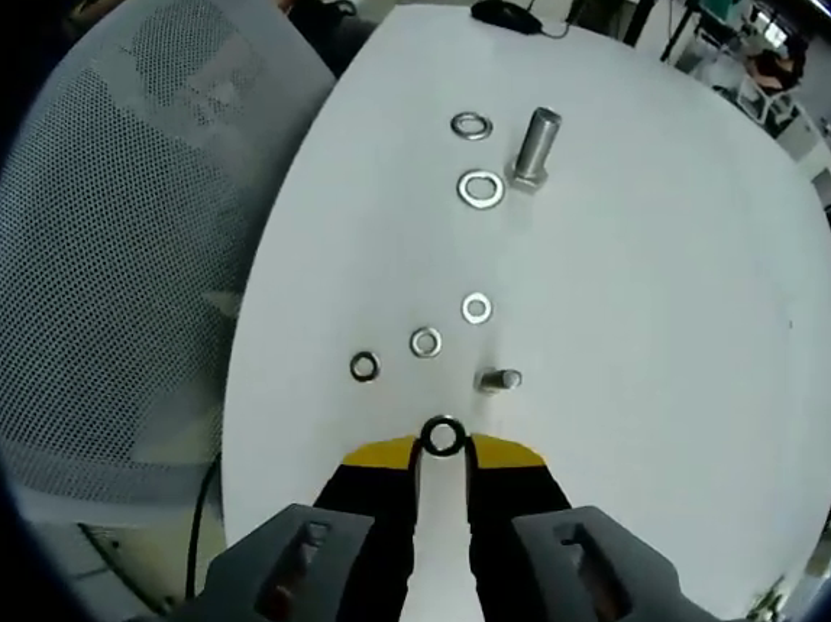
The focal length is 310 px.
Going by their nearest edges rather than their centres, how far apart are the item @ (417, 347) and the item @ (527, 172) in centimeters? 12.2 centimetres
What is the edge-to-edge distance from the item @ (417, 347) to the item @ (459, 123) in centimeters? 16.2 centimetres
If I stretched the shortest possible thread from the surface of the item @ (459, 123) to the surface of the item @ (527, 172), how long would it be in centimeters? 3.9 centimetres
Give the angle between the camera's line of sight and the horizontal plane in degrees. 76°
